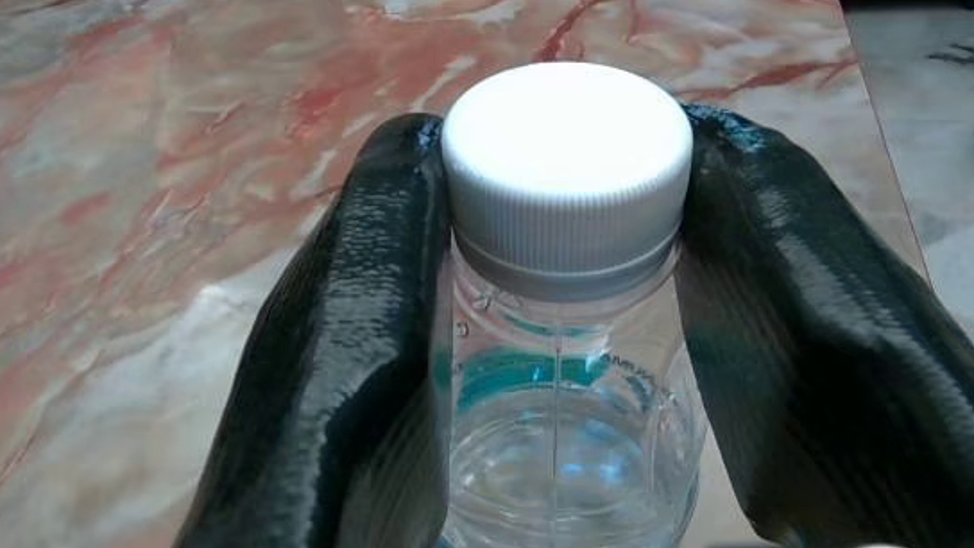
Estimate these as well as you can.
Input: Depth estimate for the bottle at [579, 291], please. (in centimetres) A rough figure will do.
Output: 8 centimetres.
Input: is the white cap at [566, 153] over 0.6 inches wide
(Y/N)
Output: Y.
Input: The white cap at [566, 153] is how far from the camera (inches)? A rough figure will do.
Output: 3 inches.
